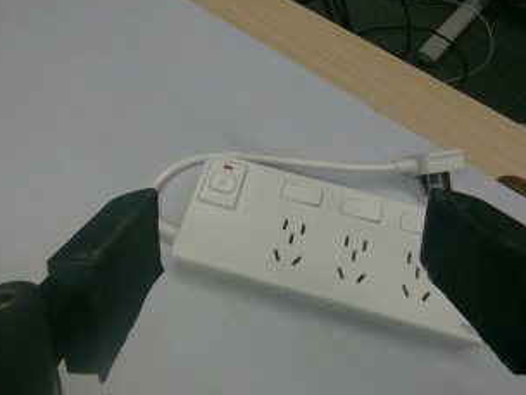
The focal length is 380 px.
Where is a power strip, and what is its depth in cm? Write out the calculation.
Position in the image: (314, 240)
Edge pixels: (323, 306), (355, 189)
Span in pixels = √((355 − 323)² + (306 − 189)²) = 121 px
True span ≈ 8.7 cm
Depth = focal length × true span / span in pixels = 380 × 8.7 / 121 = 27.3 cm
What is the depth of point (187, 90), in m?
0.35
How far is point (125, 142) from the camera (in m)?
0.32
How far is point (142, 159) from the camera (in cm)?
31.1
